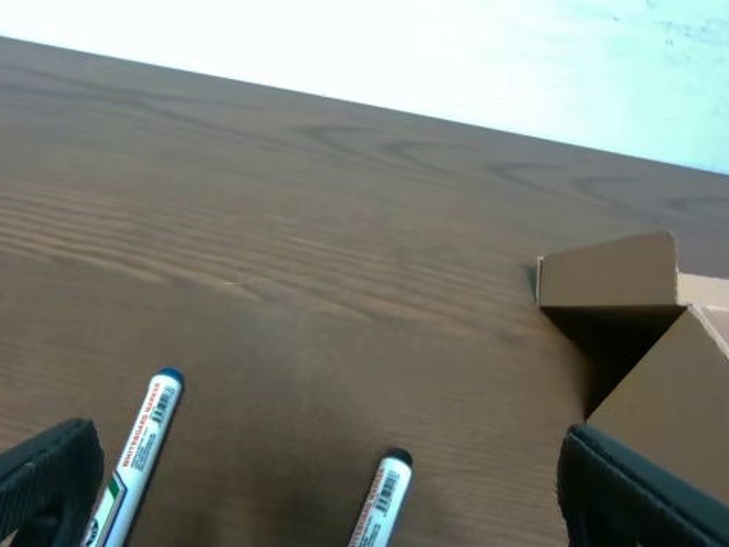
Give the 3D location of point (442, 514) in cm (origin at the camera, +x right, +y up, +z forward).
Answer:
(3.7, -11.6, 24.1)

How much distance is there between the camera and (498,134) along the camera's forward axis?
590mm

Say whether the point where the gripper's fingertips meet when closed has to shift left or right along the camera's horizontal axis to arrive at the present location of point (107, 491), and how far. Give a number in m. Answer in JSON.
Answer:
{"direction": "left", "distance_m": 0.101}

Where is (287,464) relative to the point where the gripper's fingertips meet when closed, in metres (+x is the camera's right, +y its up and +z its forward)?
(-0.030, -0.060, 0.146)

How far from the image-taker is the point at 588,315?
343mm

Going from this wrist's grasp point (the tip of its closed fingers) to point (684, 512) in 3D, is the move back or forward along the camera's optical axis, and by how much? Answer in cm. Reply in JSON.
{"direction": "back", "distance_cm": 2.9}

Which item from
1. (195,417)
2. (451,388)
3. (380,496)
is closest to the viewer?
(380,496)

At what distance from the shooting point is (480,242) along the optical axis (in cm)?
41.9

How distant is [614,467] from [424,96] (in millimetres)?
542

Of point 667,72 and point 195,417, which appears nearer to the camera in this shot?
point 195,417

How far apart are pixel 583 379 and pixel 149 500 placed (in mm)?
266

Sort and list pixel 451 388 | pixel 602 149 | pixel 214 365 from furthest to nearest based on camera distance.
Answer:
pixel 602 149
pixel 451 388
pixel 214 365

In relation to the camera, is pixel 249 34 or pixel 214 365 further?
pixel 249 34

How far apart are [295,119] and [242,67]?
10.1 cm

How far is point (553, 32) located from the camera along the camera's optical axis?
522 millimetres

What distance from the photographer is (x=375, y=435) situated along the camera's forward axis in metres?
0.264

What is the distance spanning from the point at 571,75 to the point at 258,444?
1.672ft

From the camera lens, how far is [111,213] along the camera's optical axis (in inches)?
13.77

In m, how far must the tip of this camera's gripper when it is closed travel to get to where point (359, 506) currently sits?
0.159

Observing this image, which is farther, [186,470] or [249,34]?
[249,34]

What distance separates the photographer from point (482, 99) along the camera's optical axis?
0.570 m

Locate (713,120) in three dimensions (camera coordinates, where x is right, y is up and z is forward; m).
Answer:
(0.391, 0.172, 0.582)

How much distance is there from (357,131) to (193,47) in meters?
0.211

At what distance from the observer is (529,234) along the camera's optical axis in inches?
17.43

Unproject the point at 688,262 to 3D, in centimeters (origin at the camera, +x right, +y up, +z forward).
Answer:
(29.1, 1.0, 46.5)

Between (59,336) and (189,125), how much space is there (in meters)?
0.272

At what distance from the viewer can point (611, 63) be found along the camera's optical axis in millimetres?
541
